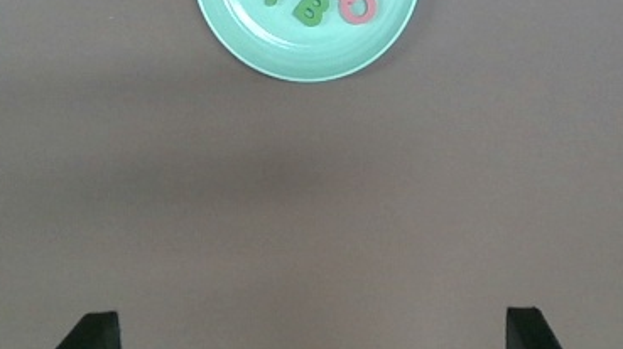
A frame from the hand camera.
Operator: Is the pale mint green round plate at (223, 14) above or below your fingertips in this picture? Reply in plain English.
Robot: In the picture, the pale mint green round plate at (223, 14) is above the fingertips.
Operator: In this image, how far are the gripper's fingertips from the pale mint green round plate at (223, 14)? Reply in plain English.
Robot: 44.8 centimetres, roughly.
